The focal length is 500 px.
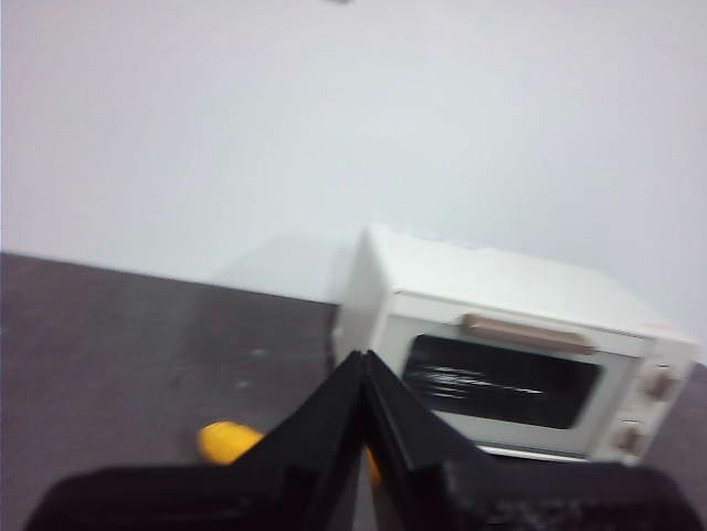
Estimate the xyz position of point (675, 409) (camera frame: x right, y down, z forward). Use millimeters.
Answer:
(519, 238, 834)

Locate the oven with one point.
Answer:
(519,371)

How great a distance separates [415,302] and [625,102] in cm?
59.2

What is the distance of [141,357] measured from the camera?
607 millimetres

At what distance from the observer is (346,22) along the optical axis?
72.2 centimetres

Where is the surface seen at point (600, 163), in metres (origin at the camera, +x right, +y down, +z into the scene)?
(0.407, -0.176, 0.859)

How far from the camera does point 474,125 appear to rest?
803 mm

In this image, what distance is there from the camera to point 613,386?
55.2 centimetres

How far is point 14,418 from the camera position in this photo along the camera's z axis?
47.0 cm

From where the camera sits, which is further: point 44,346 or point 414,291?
point 44,346

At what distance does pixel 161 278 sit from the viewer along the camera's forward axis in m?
0.813

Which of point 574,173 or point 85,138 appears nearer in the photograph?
point 85,138

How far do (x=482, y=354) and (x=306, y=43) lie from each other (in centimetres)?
50.5

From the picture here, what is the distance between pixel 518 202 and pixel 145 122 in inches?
23.99

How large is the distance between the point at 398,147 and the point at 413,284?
384 millimetres

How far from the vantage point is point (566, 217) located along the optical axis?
0.893 meters

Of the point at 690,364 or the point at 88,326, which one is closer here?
the point at 690,364

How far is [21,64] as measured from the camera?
2.234 feet
